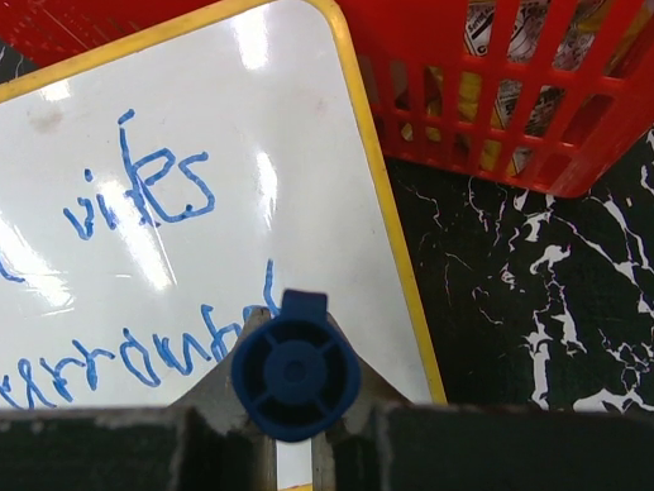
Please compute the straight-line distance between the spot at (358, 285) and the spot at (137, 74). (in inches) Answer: Somewhere around 4.5 inches.
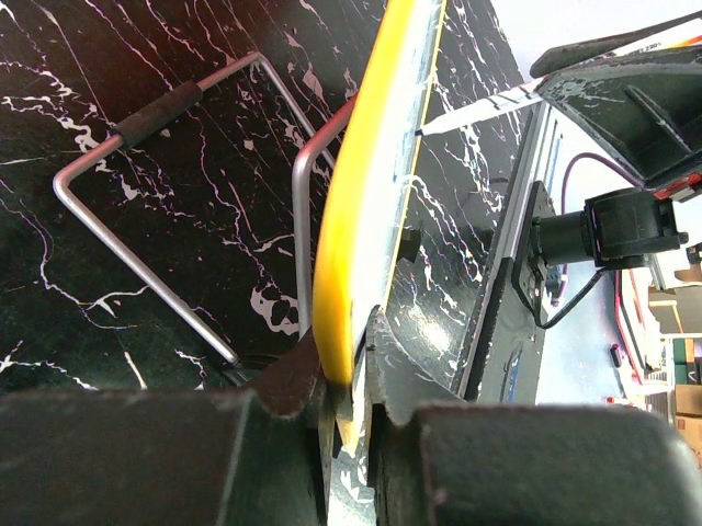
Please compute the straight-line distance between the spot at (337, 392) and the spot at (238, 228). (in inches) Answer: Somewhere around 5.9 inches.
